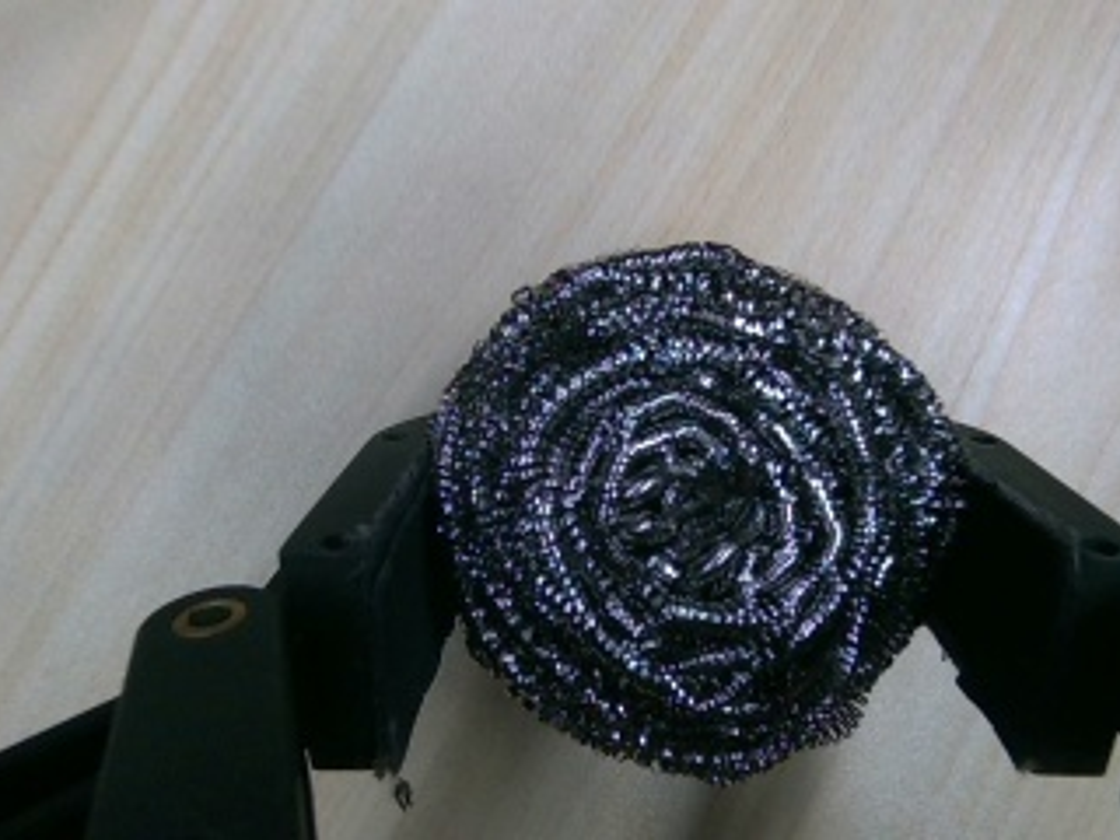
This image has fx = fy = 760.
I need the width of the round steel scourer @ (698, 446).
About 5.4 cm.
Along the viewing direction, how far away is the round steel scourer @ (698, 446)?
About 7.6 cm.
